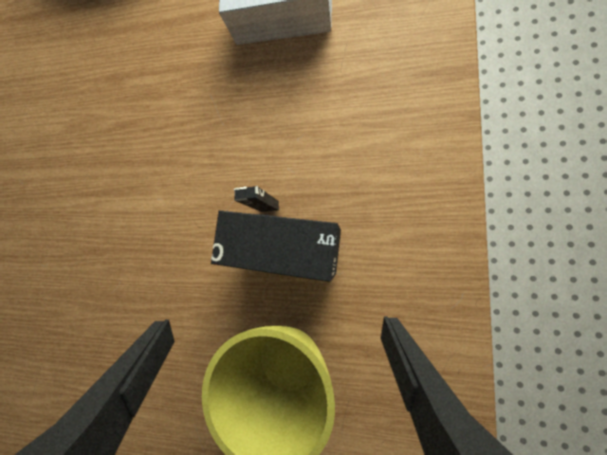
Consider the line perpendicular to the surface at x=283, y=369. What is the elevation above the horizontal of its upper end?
90 deg
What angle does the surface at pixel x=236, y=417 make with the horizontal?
77 deg
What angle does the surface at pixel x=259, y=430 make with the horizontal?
76 deg
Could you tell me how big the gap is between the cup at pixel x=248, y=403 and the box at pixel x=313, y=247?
3 cm
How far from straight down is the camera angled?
12 deg
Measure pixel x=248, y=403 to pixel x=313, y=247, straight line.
12 cm
